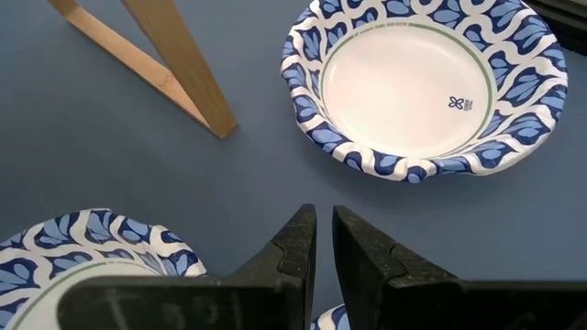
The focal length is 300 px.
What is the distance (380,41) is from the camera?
25.4 centimetres

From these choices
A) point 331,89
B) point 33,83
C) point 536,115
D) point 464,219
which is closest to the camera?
point 536,115

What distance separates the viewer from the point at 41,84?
11.34 inches

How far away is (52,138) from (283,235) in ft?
0.934

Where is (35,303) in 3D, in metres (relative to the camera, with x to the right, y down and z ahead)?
(-0.177, 0.092, 0.196)

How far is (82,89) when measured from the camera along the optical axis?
0.280m

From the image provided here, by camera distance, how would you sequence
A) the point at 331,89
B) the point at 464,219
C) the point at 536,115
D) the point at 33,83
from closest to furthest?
the point at 536,115 → the point at 464,219 → the point at 331,89 → the point at 33,83

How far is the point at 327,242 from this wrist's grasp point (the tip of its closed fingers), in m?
0.100

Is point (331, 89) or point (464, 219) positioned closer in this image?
point (464, 219)

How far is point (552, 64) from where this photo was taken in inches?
7.39

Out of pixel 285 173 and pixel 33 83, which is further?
pixel 33 83

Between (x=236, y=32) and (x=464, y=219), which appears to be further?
(x=236, y=32)

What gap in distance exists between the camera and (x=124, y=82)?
279 mm

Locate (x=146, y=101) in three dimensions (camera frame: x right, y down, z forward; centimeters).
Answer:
(-13.9, -5.9, 26.7)

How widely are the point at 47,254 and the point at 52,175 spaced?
0.089 m

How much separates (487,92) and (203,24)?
0.268 m

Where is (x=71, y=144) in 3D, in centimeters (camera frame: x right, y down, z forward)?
(-19.9, -1.9, 25.5)

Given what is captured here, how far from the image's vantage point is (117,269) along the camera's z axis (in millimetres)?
199

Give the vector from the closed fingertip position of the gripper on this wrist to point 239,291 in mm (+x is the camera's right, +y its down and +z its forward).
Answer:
(-17, -4, -75)

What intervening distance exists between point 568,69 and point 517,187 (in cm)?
11.8

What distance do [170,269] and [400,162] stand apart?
14.6 centimetres

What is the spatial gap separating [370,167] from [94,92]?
0.873ft

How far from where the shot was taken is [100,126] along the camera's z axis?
10.27 inches

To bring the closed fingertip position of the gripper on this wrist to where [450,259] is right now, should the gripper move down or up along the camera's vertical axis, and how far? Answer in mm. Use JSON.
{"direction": "down", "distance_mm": 43}

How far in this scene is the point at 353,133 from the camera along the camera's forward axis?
228mm

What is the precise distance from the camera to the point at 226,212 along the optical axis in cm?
21.8

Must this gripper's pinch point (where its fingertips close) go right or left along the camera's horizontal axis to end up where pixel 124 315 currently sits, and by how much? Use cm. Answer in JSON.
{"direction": "left", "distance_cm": 3.1}
